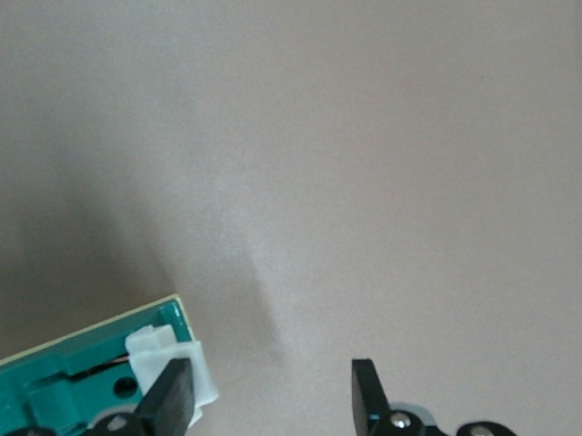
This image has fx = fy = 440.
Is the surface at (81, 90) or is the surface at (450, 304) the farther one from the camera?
The surface at (450, 304)
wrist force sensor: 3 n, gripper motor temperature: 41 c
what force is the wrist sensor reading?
the wrist force sensor reads 3 n.
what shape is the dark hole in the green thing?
round
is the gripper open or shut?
the gripper is open, with its two fingers spread well apart.
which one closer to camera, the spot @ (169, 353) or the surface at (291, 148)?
The spot @ (169, 353)
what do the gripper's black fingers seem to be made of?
black plastic, by the look of it
